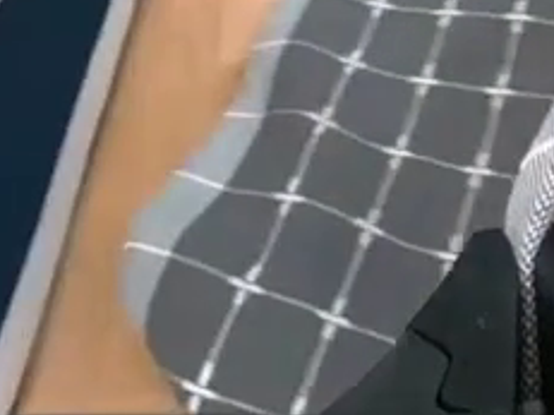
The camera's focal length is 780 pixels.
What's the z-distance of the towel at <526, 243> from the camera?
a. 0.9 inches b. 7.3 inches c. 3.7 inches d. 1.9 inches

c

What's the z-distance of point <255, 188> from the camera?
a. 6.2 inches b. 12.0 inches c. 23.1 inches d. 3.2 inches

b

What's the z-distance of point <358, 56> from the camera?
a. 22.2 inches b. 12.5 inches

b

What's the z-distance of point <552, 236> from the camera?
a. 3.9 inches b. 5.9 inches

a

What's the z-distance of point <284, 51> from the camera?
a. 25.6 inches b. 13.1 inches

b

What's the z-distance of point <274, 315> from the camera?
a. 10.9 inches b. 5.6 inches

a

